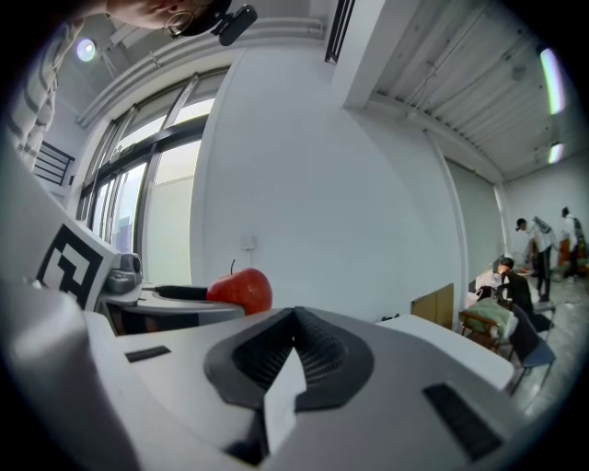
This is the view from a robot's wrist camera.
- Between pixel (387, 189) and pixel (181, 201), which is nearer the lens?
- Pixel (387, 189).
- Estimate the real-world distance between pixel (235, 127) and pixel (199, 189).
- 53.1 cm.
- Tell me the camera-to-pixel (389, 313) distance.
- 76.4 cm.
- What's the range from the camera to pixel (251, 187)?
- 77.6 cm.
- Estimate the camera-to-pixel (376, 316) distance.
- 75.2 cm.
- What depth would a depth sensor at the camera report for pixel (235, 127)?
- 81.3 cm.
